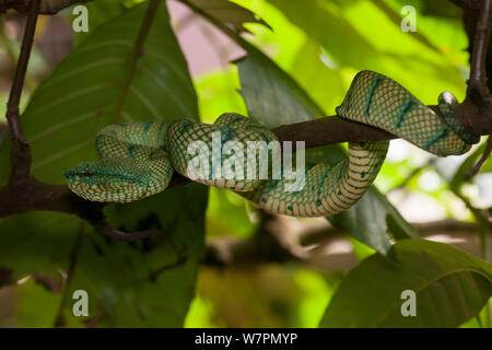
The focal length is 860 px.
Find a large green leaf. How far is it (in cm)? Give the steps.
Pixel: (301, 107)
Edge pixels: (242, 42), (388, 247)
Span in pixels = √((388 − 242)² + (247 − 42)²) = 252 px
Actual span ≈ 12.5 cm
Distance = focal length × actual span / span in pixels = 860 × 12.5 / 252 = 42.7 cm
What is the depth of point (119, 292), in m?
0.451
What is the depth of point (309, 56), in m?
0.545
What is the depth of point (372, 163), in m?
0.379
